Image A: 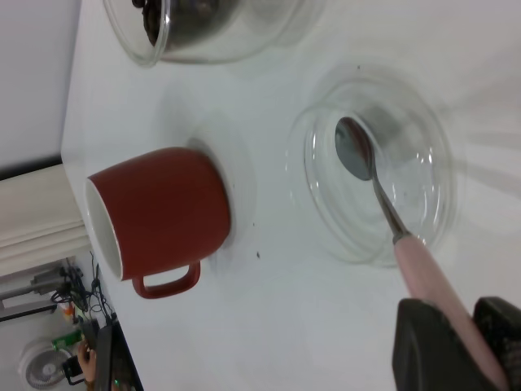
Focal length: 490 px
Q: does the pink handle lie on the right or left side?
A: Right.
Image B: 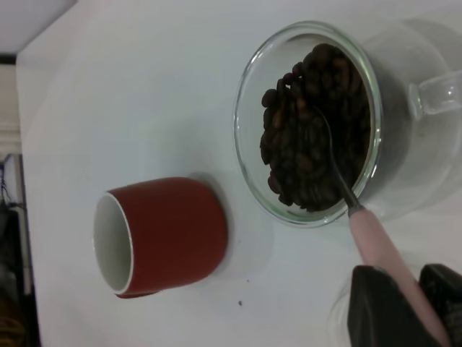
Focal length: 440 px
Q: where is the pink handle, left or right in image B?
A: Right.
